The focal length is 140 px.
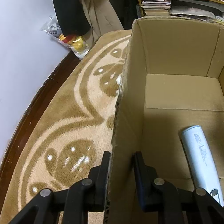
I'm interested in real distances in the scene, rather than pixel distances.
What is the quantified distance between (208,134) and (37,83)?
1.087 metres

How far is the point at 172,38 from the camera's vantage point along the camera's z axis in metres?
0.149

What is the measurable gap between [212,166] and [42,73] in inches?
44.03

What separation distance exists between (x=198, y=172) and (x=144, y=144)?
7.8 centimetres

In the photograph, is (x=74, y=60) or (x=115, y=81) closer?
(x=115, y=81)

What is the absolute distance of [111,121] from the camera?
229mm

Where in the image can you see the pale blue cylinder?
[201,157]

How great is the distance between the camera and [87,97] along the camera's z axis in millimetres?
276

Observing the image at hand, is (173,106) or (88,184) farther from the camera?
(173,106)

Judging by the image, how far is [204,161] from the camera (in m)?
0.119

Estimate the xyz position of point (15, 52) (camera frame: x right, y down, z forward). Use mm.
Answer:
(-653, -404, 684)

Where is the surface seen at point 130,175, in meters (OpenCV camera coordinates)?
(0.015, 0.053, 0.105)

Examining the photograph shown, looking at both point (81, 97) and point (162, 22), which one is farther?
point (81, 97)

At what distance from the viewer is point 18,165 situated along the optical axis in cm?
25.0

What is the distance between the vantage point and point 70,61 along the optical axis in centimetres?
109.5

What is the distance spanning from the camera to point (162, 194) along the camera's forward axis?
59 mm

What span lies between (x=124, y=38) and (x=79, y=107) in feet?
0.796

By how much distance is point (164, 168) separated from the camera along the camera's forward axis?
0.489 ft
